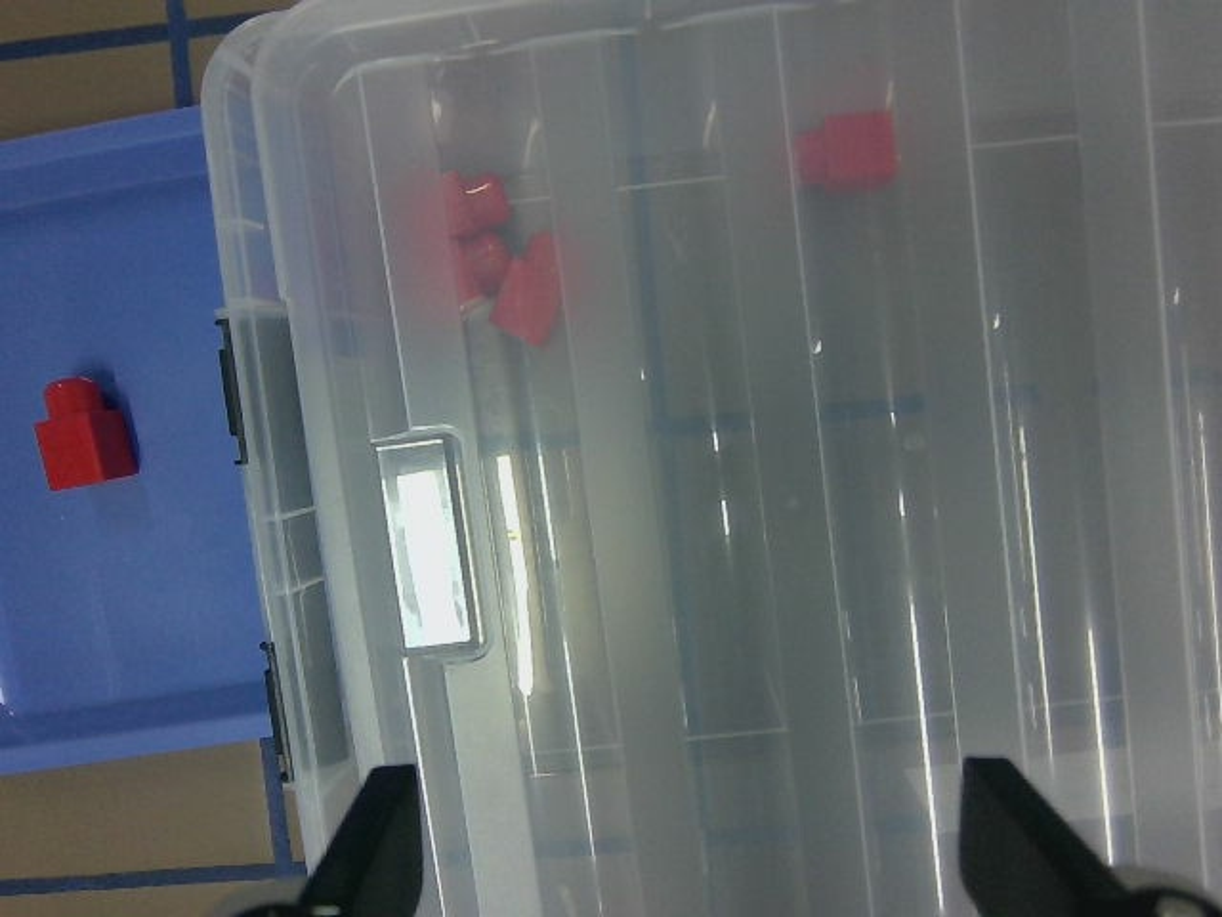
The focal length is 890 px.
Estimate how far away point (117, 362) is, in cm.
48.9
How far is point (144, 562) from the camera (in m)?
0.497
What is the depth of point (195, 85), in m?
0.474
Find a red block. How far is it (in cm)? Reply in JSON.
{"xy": [86, 432], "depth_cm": 46.6}
